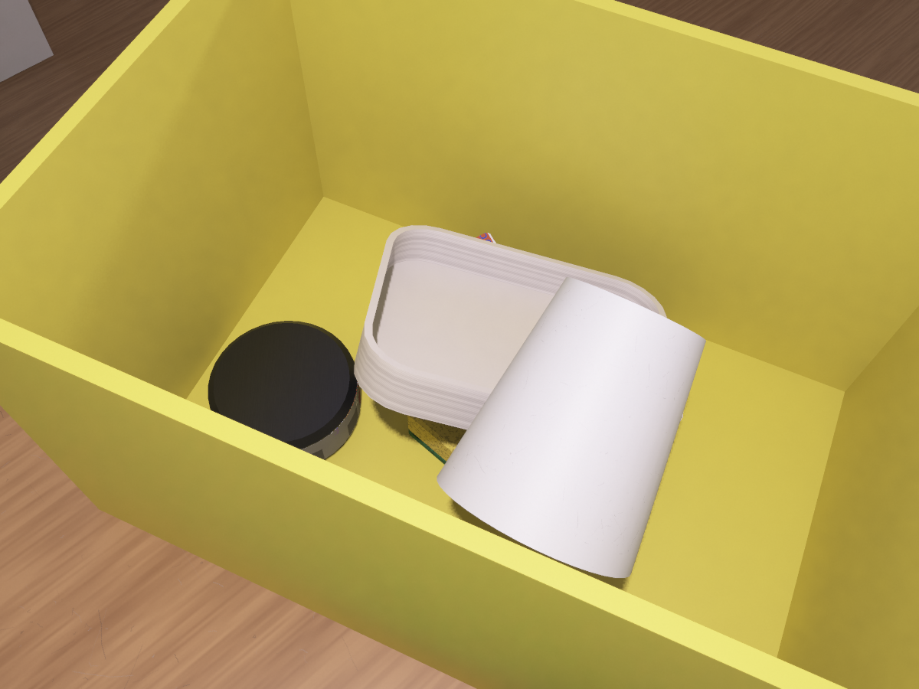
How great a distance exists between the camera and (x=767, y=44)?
5.786 feet

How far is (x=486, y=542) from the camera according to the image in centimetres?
27.7

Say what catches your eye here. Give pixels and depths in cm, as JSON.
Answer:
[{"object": "cup", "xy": [579, 430], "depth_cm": 33.9}]

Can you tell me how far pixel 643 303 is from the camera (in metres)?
0.499

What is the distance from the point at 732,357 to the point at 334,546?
0.318 meters

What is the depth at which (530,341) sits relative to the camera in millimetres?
367

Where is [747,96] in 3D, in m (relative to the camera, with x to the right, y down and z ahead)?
(0.131, -0.113, 0.407)

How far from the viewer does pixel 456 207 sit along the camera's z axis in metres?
0.567

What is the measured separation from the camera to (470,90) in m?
0.478

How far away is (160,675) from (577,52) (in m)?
0.378

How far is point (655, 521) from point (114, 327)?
0.309m

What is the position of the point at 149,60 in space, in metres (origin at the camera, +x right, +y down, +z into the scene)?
(-0.135, -0.124, 0.388)

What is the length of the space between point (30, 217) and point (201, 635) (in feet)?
0.785

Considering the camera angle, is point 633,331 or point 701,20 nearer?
point 633,331

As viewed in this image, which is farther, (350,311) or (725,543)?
(350,311)

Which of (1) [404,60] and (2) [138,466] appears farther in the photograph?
(1) [404,60]

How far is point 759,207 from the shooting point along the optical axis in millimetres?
459

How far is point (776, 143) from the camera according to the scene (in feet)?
1.384
